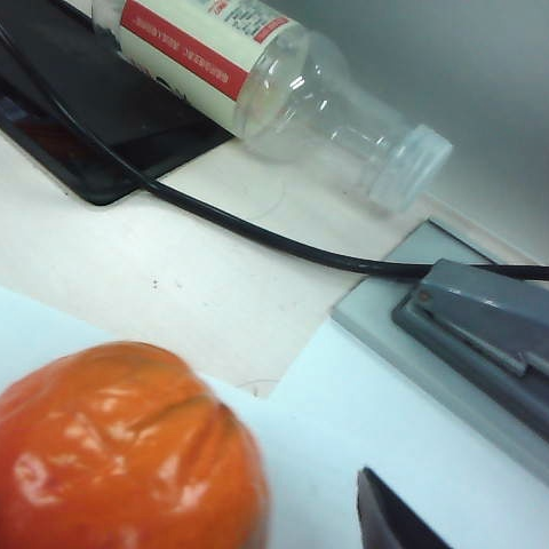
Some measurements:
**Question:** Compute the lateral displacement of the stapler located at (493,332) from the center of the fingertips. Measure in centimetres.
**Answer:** 11.8 cm to the right, roughly.

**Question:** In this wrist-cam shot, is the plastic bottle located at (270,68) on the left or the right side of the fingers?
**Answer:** Right for the plastic bottle located at (270,68).

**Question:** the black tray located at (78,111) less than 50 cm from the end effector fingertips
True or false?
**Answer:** True.

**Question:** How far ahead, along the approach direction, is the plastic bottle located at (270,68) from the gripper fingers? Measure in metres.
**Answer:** 0.204 m or so.

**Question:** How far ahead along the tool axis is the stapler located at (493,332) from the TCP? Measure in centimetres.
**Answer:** I'd say 9.8 cm.

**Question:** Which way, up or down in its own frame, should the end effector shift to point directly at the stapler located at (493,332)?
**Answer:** Move the gripper down.

